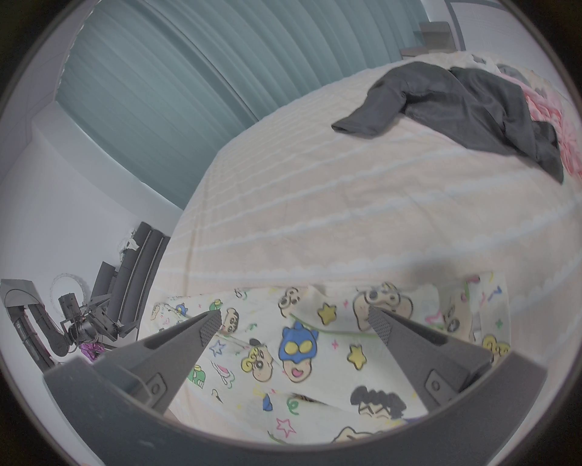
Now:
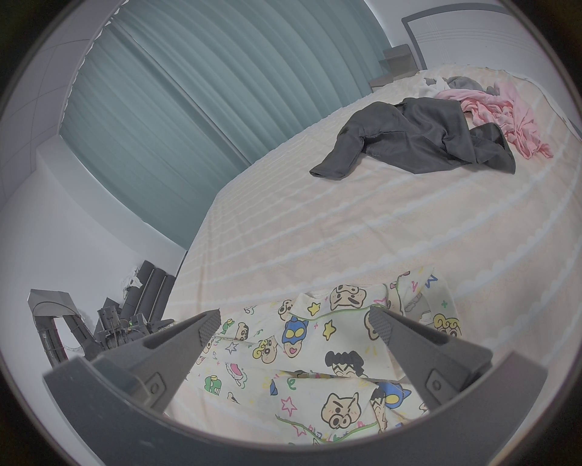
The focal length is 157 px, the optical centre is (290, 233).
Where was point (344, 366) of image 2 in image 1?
[377, 407]
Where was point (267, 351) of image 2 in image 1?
[260, 365]
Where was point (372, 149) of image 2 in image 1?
[414, 109]
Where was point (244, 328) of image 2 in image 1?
[233, 315]
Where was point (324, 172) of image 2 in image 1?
[351, 126]
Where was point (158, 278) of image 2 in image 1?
[154, 240]
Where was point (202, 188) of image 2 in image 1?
[203, 146]
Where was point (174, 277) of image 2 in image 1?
[169, 239]
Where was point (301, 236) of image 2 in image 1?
[317, 202]
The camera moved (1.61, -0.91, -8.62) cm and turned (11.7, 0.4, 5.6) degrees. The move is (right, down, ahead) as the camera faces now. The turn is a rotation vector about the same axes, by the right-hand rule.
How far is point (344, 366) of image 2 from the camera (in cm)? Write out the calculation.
Match in image 1: (377, 407)
Lens distortion: too large to triangulate
Depth ≈ 12.7 cm
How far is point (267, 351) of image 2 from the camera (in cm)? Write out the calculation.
Match in image 1: (260, 365)
Lens distortion: too large to triangulate
Depth ≈ 18.9 cm
